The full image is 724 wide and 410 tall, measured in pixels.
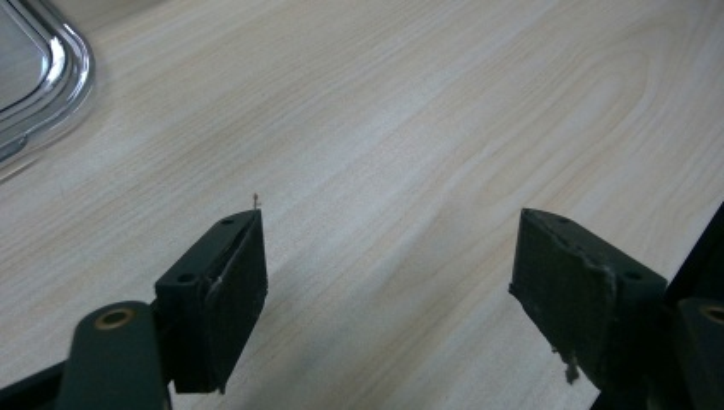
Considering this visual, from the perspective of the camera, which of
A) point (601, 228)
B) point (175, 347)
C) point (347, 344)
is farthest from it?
point (601, 228)

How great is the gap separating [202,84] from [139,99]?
23mm

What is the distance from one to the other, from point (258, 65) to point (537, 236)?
12.4cm

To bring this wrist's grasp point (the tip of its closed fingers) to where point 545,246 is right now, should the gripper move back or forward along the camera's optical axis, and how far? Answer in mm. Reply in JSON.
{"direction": "back", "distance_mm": 37}

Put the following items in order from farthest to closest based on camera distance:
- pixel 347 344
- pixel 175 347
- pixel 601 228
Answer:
pixel 601 228 > pixel 347 344 > pixel 175 347

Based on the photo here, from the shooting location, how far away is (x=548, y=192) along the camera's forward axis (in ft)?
0.460

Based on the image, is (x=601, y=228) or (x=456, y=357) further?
(x=601, y=228)

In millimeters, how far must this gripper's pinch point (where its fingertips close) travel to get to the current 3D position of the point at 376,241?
14

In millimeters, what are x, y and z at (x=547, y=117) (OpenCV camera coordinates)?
(78, -37, 155)

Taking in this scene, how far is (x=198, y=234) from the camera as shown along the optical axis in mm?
120

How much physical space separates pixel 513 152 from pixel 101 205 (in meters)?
0.148

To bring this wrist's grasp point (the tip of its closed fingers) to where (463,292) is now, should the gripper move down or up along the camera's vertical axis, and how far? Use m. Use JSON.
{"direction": "down", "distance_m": 0.021}

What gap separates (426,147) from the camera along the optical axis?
0.467 ft

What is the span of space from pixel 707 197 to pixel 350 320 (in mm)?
150

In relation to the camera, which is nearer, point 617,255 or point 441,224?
point 617,255

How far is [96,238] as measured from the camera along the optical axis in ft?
0.382

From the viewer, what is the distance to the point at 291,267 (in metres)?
0.119

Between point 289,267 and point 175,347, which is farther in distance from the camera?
point 289,267

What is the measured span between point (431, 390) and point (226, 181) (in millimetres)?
94

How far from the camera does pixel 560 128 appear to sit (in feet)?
0.502

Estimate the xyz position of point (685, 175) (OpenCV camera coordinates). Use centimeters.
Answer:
(13.2, -1.2, 15.0)

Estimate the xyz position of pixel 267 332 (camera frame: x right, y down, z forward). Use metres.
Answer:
(-0.028, 0.038, 0.111)

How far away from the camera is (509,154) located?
0.145 metres

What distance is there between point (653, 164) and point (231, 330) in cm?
16.9

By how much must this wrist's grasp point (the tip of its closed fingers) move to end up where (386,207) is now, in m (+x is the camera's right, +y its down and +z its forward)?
(-0.001, -0.007, 0.017)

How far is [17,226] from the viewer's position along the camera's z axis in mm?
115

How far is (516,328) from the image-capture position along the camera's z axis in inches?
4.66
